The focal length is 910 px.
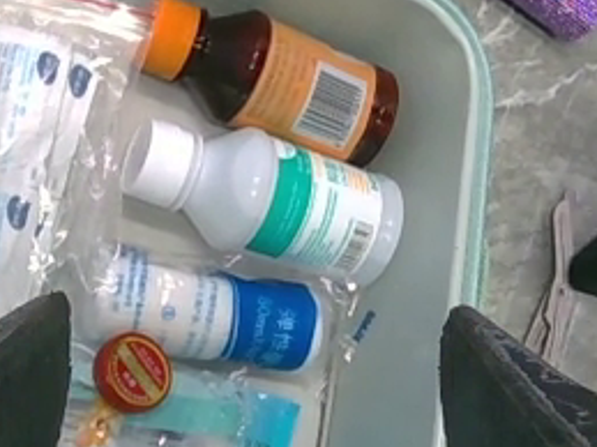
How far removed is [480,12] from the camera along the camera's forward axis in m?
0.46

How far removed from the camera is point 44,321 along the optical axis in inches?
5.30

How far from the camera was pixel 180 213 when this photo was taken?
325 mm

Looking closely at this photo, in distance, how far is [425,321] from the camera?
0.32 m

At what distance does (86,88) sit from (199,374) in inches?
4.13

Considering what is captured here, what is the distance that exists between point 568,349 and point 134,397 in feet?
0.79

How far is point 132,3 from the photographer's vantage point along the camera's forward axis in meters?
0.34

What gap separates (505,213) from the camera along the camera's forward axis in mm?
439

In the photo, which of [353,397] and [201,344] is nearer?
[201,344]

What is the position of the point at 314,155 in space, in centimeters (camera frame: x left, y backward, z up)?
(-0.6, -33.5, 2.5)

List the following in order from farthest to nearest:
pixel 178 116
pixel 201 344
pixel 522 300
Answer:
pixel 522 300 > pixel 178 116 > pixel 201 344

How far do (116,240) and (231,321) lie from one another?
48 mm

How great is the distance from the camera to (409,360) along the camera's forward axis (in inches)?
12.48

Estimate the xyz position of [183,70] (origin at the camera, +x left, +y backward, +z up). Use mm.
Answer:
(42, -329, 56)

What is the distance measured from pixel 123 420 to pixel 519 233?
23.2cm

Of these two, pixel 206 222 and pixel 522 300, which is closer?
pixel 206 222

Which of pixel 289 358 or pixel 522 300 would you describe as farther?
pixel 522 300

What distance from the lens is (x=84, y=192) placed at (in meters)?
0.30

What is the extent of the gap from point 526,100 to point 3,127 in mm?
279

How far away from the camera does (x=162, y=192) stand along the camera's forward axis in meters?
0.31

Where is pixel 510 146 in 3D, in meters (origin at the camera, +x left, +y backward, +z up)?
(-0.106, -0.451, 0.038)

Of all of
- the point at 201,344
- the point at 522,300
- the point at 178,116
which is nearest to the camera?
the point at 201,344

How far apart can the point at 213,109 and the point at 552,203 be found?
0.20 m
